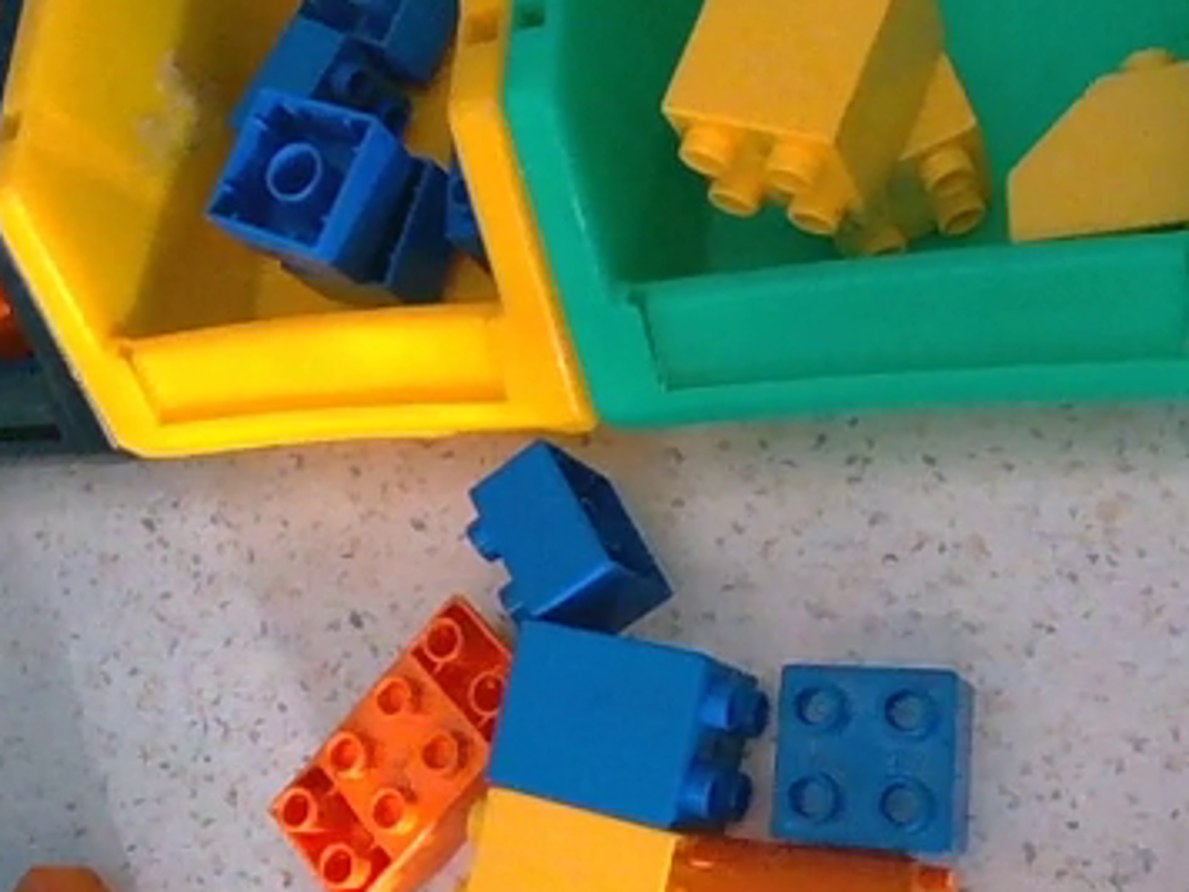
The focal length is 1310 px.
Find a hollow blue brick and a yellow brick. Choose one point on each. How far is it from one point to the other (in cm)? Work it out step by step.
Hollow blue brick: at (552, 526), depth ≈ 25.2 cm
Yellow brick: at (799, 85), depth ≈ 21.1 cm
Gap across the image ≈ 8.2 cm
Depth gap = 25.2 - 21.1 = 4.1 cm
Distance = √(gap across the image² + depth gap²) = √(8.2² + 4.1²) = 9.2 cm
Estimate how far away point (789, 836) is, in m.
0.23
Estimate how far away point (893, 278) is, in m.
0.22
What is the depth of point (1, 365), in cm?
31.3
